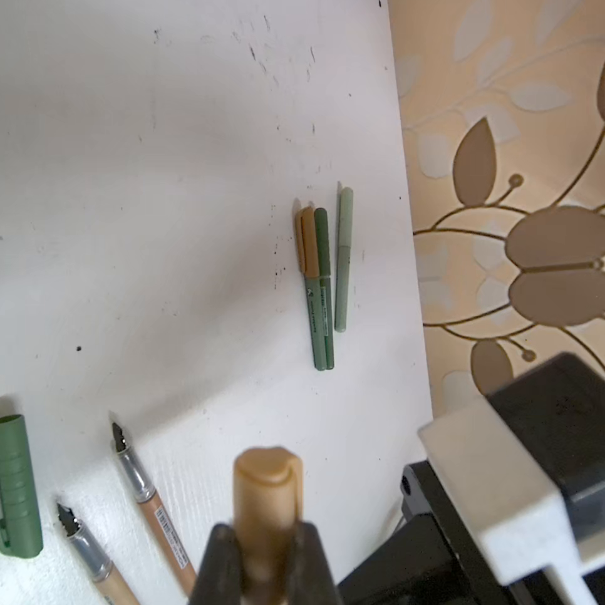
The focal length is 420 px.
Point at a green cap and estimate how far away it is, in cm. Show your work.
Position in the image: (4, 444)
Edge pixels: (0, 418), (20, 557)
Size in pixels = √((20 − 0)² + (557 − 418)²) = 140 px
Physical size ≈ 5.7 cm
Distance = focal length × physical size / size in pixels = 420 × 5.7 / 140 = 17.1 cm
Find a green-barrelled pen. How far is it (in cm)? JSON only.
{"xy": [322, 214], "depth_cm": 38.2}
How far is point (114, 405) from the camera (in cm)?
22.6
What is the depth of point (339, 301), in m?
0.416
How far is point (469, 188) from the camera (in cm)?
60.7
